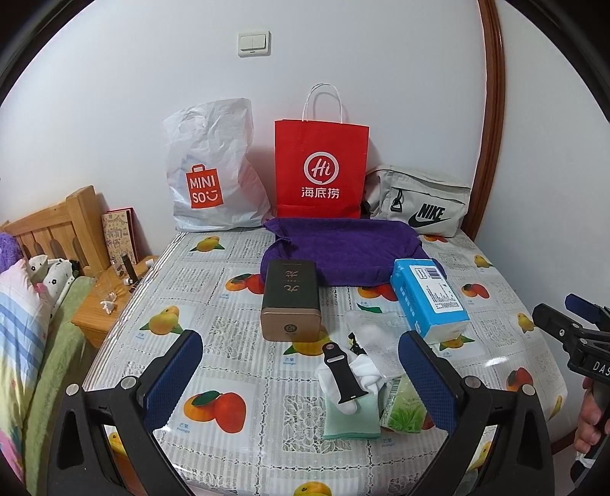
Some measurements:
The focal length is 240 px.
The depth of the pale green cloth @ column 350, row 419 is 0.218 m.
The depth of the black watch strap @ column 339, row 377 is 0.236 m.
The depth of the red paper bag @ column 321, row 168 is 0.539 m.
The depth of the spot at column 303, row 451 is 0.200 m.
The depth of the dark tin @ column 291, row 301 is 0.312 m.
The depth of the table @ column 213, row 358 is 0.294 m.
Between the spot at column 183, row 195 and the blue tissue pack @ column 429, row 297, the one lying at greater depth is the spot at column 183, row 195.
